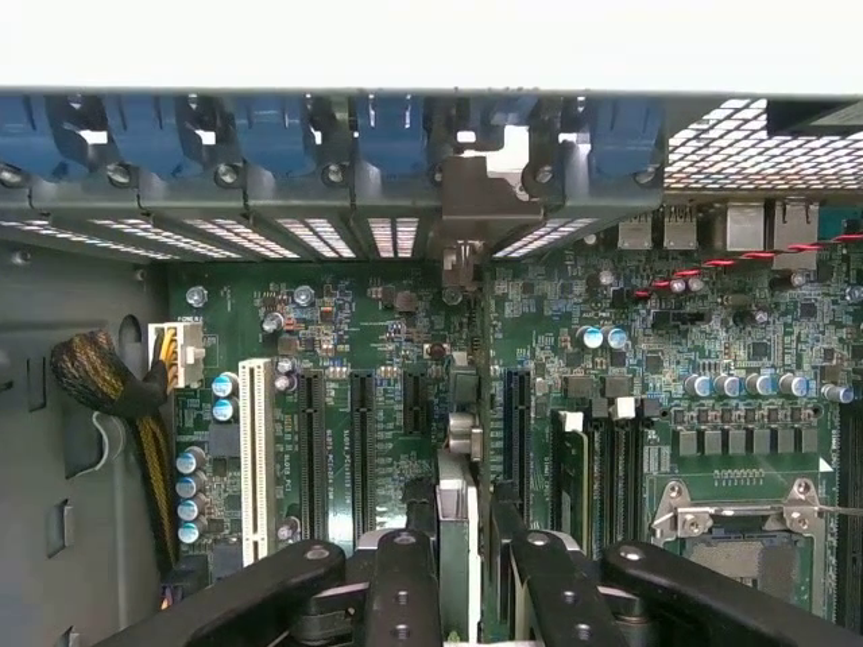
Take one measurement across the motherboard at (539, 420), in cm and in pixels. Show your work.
Physical span ~ 27.7 cm
Edge pixels: (174, 406), (838, 432)
Span in pixels = sqrt((838 - 174)**2 + (432 - 406)**2) = 665 px
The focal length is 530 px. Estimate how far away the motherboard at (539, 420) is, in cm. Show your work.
Depth = focal length * physical span / span in pixels = 530 * 27.7 / 665 = 22.1 cm
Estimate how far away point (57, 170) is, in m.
0.094
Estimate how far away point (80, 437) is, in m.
0.162
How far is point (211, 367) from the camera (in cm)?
21.0
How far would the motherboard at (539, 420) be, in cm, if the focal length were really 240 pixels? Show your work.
Depth = focal length * physical span / span in pixels = 240 * 27.7 / 665 = 10.0 cm
